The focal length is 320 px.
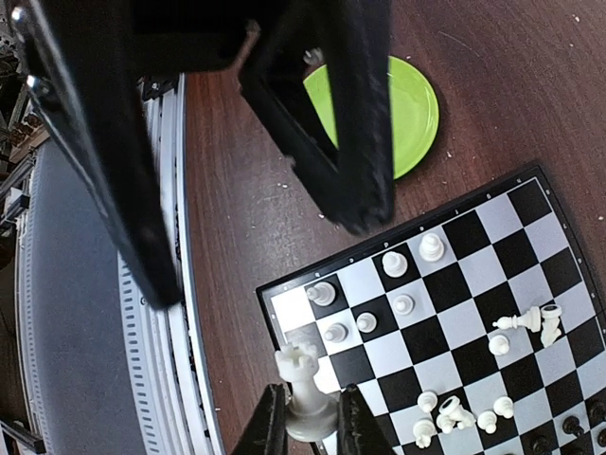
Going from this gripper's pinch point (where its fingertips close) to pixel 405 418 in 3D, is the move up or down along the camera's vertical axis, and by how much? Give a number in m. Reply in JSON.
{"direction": "down", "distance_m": 0.101}

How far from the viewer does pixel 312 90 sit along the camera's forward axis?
1.038ft

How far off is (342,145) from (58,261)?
583mm

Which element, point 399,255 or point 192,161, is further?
point 192,161

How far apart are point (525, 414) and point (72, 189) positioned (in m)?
0.688

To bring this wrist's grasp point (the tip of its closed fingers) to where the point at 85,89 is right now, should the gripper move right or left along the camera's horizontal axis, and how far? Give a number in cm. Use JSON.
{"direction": "left", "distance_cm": 3.2}

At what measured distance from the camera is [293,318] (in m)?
0.270

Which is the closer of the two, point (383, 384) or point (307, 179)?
point (307, 179)

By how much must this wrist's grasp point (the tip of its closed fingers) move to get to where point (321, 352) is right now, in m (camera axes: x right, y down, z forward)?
(0.010, 0.052, 0.163)

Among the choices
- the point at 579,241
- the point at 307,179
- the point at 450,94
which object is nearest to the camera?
the point at 307,179

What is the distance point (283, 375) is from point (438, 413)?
0.203 meters

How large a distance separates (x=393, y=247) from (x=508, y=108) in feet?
0.592

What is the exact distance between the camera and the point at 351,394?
82 mm

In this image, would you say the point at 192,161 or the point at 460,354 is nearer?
the point at 460,354

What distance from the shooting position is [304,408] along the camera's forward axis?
0.078m

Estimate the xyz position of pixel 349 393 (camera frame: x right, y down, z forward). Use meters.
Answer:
(0.012, 0.048, 0.082)

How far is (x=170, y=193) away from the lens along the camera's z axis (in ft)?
1.225

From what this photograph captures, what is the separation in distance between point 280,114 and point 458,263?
19.9 cm

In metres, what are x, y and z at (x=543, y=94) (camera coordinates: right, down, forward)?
(0.235, -0.130, 0.243)

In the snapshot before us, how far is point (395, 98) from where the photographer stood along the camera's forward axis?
290 millimetres

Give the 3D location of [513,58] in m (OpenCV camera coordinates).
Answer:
(0.217, -0.176, 0.260)

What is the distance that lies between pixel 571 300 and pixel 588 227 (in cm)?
7.1

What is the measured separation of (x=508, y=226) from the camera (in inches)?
8.78

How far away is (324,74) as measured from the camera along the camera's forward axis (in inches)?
12.35

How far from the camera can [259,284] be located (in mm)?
306

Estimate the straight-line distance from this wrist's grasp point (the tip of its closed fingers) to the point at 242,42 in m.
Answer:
0.118

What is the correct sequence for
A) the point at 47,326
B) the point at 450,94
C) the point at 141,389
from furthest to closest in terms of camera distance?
the point at 47,326 → the point at 141,389 → the point at 450,94
